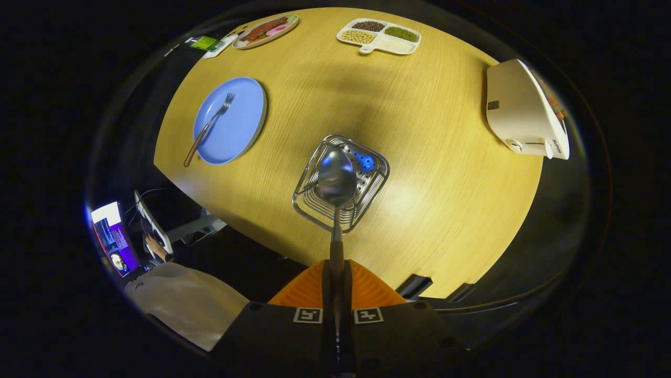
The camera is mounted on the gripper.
Question: Next, the distance between point column 413, row 167 and the fork at column 223, row 109. Answer in centimetres. Round it.
Answer: 39 centimeters

Question: Measure how far point column 463, row 92 and the wooden table at column 430, row 157 are from each other. Answer in centimetres. Round it.
Answer: 18 centimeters

Question: Estimate the real-world distance between the blue plate at column 238, row 131 and point column 232, row 102. Answer in centimetres. Round it.
Answer: 9 centimeters

Question: Looking at this photo, what's the depth of the blue plate at column 238, row 131? Answer in centimetres. Round it.
Answer: 27 centimeters

Question: depth from camera for the wooden table at column 430, row 157
Answer in centimetres. Round it.
Answer: 24 centimeters

